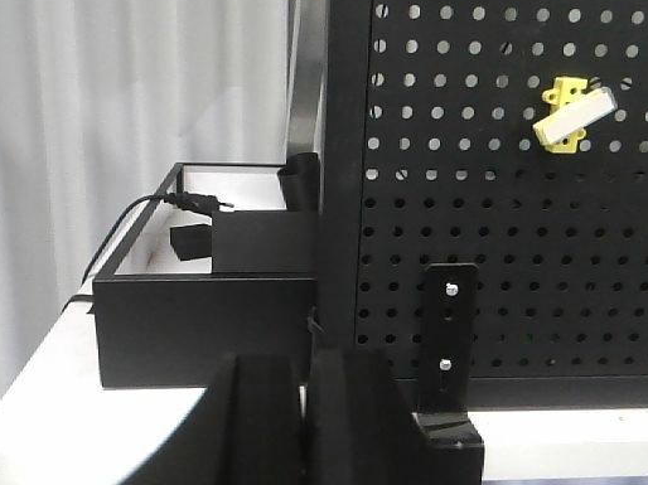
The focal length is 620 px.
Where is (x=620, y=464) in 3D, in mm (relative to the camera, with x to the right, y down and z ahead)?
(169, 126, 364)

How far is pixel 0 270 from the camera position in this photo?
40.37 inches

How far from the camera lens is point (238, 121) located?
1034mm

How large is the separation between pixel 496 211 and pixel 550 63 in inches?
3.10

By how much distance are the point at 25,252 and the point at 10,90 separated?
0.273 metres

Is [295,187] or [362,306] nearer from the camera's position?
[362,306]

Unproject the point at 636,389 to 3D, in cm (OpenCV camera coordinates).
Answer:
(18.6, 8.8, 38.2)

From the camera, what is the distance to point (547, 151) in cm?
33.0

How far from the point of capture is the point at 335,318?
347mm

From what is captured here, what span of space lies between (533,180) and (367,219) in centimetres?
9.0

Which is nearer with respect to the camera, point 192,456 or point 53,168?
point 192,456

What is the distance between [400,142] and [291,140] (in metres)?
0.525

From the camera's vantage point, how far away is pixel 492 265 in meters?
0.348

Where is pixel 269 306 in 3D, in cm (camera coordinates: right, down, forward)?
(-3.3, 3.9, 37.8)

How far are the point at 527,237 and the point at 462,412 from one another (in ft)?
0.358

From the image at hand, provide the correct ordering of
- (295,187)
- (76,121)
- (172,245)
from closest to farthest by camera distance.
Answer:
(172,245), (295,187), (76,121)

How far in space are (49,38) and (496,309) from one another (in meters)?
0.887

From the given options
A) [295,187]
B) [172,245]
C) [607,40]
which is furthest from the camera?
[295,187]

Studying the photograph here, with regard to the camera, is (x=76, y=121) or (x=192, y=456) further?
(x=76, y=121)

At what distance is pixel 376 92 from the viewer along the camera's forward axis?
0.313m

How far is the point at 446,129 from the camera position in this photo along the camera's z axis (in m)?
0.322

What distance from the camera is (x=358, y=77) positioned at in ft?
1.016

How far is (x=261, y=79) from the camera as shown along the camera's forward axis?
101.6 centimetres
